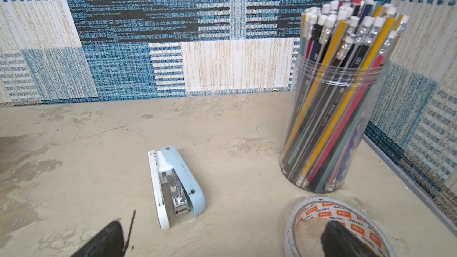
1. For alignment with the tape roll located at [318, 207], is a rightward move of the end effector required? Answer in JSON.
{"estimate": true}
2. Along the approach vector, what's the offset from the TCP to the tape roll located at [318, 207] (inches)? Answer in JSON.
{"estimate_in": 3.8}
